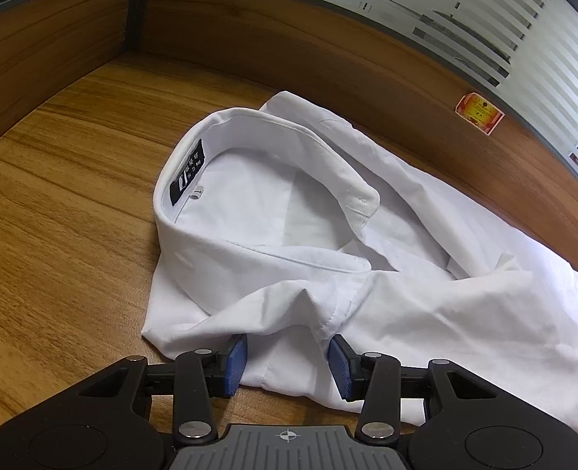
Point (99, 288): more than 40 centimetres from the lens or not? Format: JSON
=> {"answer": false}
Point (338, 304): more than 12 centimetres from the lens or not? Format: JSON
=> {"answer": true}
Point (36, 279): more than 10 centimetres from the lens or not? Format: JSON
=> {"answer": true}
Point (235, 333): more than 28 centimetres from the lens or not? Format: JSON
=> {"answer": false}
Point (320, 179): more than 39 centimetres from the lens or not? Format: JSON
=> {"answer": false}
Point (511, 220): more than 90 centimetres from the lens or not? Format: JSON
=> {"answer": false}
